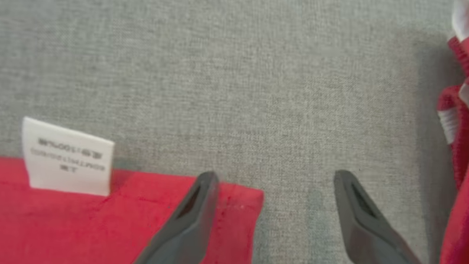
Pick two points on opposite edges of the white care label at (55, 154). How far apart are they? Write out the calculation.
Real span: about 2.7 cm
Edges: (23, 151), (112, 161)
Span in pixels = sqrt((112 - 23)^2 + (161 - 151)^2) = 90 px
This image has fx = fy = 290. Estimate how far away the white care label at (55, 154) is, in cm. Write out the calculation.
Distance = focal length * real span / span in pixels = 290 * 2.7 / 90 = 8.7 cm
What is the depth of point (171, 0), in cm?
14.1
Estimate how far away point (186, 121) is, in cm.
12.9
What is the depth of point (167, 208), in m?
0.116
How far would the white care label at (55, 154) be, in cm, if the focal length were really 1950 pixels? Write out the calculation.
Distance = focal length * real span / span in pixels = 1950 * 2.7 / 90 = 58.5 cm
